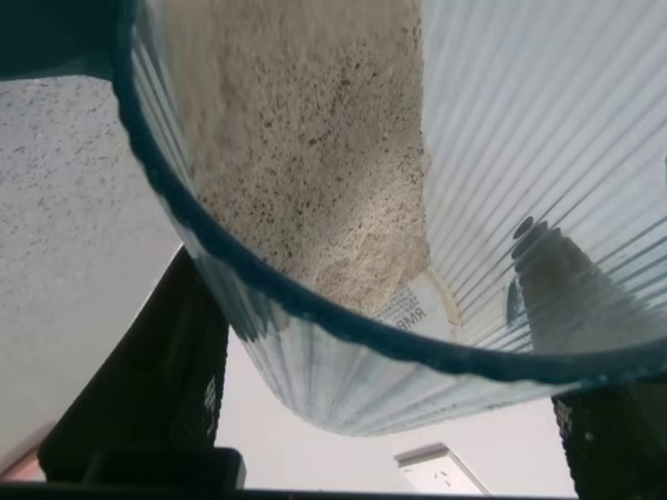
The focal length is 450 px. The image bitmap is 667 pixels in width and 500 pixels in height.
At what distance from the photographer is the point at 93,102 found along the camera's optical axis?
231mm

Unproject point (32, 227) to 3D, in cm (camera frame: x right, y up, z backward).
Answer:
(-18.9, 1.4, -28.5)

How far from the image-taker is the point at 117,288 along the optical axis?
0.524 metres

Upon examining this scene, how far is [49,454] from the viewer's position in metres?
0.064

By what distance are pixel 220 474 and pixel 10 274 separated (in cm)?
32.4

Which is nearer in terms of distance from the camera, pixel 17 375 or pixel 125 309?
pixel 17 375

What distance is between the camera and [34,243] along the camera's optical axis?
30.3 centimetres

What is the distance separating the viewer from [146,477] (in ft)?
0.201

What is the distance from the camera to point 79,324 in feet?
1.735

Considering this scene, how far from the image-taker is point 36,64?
0.084 metres

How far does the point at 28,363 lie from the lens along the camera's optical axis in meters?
0.503

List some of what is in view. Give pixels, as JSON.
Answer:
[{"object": "cup", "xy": [569, 167]}]

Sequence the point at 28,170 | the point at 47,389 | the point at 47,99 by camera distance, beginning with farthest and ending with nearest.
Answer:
1. the point at 47,389
2. the point at 28,170
3. the point at 47,99

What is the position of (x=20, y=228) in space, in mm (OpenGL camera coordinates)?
(-190, 13, -276)

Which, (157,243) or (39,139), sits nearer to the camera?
(39,139)

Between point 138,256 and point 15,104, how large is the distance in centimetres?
30.7

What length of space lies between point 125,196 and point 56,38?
0.282 m

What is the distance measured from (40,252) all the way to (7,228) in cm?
5.8
